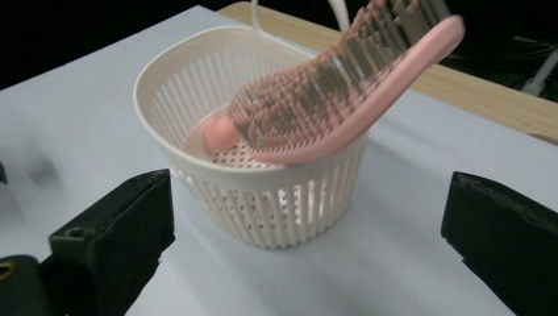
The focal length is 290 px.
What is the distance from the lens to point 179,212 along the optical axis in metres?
0.24

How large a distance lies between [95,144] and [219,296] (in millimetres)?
219

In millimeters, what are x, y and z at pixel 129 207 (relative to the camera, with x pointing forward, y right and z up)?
(67, -35, -12)

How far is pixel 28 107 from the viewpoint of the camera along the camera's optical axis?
0.36 metres

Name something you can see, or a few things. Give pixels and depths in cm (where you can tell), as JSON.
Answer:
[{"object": "hairbrush", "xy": [342, 92]}, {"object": "basket", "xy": [217, 191], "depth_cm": 15.7}]

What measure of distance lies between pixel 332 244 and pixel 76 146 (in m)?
0.28

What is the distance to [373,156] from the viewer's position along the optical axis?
0.26m

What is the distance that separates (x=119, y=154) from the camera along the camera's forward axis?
0.29 m

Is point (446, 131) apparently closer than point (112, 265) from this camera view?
No

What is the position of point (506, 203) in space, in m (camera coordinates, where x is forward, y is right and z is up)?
(0.068, 0.055, -0.011)

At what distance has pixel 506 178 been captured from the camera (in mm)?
229

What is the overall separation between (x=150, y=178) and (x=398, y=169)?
0.703 ft

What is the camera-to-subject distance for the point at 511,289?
68 millimetres

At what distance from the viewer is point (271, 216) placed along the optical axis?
174 mm

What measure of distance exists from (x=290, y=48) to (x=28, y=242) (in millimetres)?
262

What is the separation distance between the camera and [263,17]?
500mm

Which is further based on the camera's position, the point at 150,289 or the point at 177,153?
the point at 150,289

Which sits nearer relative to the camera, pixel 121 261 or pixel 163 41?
pixel 121 261
